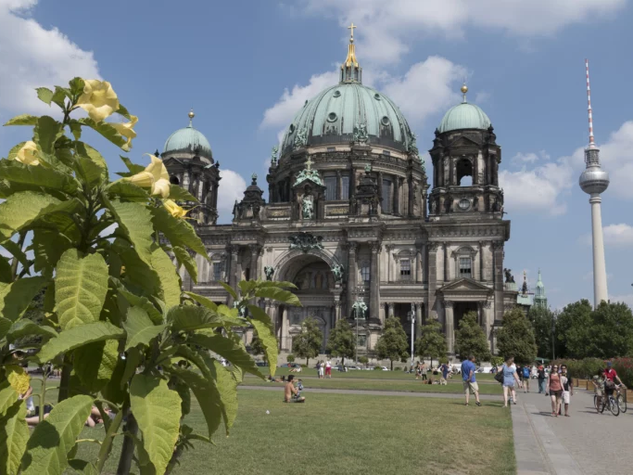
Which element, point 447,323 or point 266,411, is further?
point 447,323

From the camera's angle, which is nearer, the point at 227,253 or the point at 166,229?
the point at 166,229

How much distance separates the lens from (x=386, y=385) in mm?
35154

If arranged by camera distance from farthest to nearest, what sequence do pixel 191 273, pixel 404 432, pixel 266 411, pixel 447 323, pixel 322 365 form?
1. pixel 447 323
2. pixel 322 365
3. pixel 266 411
4. pixel 404 432
5. pixel 191 273

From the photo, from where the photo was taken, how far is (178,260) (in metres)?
3.08

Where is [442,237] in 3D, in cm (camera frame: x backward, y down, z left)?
(-6754, 5, -1401)

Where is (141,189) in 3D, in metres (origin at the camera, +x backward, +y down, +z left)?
(-2.59, -0.20, 0.75)

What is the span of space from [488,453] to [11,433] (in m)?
11.6

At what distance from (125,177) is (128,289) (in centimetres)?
54

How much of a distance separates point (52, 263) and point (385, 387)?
32217 millimetres

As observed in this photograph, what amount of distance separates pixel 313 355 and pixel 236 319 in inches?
2427

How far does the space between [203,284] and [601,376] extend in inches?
2136

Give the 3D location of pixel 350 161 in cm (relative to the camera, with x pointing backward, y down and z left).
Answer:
(-7891, -982, -446)

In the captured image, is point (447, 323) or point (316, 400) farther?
point (447, 323)

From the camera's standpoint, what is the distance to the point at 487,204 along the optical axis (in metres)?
68.3

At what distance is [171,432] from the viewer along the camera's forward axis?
2168 mm

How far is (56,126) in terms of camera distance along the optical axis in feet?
9.15

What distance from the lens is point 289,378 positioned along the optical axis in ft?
73.3

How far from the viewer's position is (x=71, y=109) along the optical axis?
283cm

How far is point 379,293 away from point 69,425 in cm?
6726

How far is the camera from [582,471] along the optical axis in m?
11.1

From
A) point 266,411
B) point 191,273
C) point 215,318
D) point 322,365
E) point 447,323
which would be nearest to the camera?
point 215,318

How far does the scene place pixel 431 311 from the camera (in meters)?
66.0
